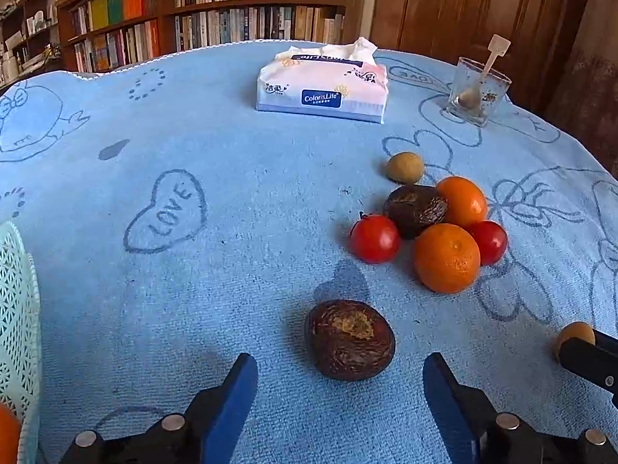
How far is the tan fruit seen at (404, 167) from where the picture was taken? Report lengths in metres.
~0.225 metres.
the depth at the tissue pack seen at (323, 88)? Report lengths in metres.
~0.263 metres.
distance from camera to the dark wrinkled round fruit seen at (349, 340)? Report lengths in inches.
~5.1 inches.
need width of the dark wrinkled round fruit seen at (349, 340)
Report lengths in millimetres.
~39 millimetres.
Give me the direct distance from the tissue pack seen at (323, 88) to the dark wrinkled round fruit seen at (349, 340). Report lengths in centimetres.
~24.4 centimetres.
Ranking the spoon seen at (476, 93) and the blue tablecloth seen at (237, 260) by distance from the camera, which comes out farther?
The spoon.
